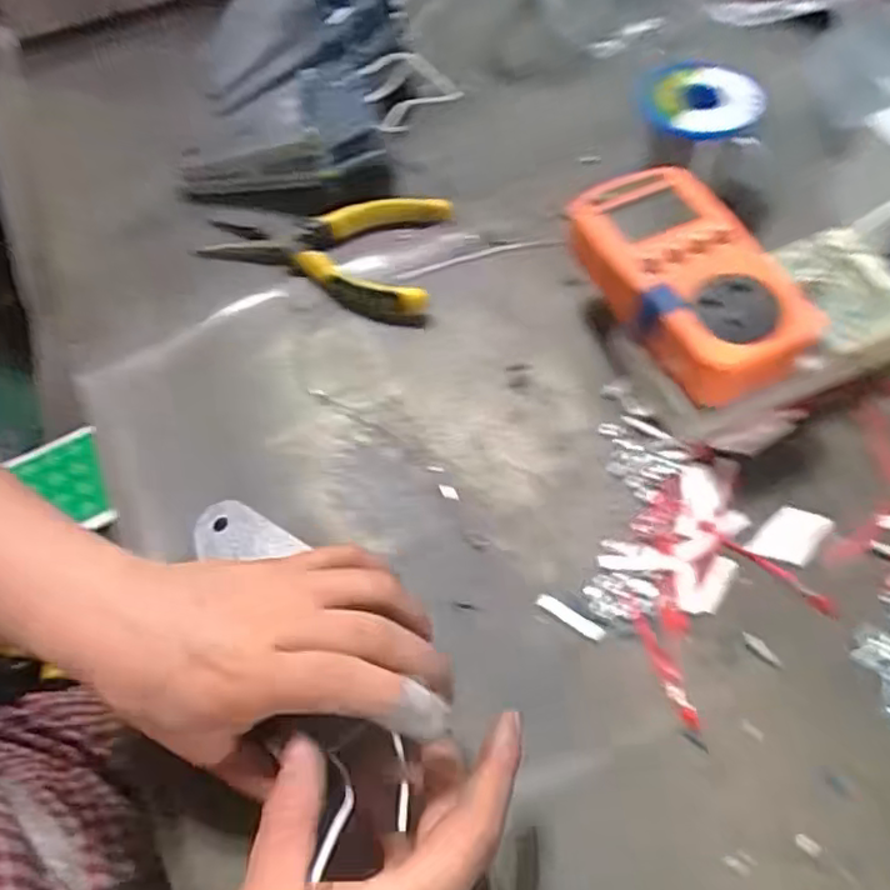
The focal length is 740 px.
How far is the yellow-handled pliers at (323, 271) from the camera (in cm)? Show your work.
Edges: (193, 251), (428, 310)
Real size parallel to the image plane ~ 14.8 cm
Size in the image = sqrt((428 - 193)**2 + (310 - 251)**2) = 242 px
Distance from the camera = focal length * real size / size in the image = 740 * 14.8 / 242 = 45.3 cm
